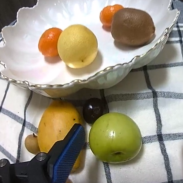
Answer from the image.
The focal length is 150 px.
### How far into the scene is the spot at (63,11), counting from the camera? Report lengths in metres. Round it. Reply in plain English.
The spot at (63,11) lies at roughly 0.29 m from the camera.

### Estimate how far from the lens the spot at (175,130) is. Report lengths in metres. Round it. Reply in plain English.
By my estimate, the spot at (175,130) is 0.14 m from the camera.

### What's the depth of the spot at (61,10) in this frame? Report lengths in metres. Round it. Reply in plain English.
Relative to the camera, the spot at (61,10) sits at a depth of 0.29 m.

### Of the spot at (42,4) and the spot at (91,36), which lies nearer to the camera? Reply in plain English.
Between the spot at (42,4) and the spot at (91,36), the one more in the foreground is the spot at (91,36).

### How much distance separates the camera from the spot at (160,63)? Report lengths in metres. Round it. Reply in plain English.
Along the camera's viewing axis, the spot at (160,63) is 0.20 m out.

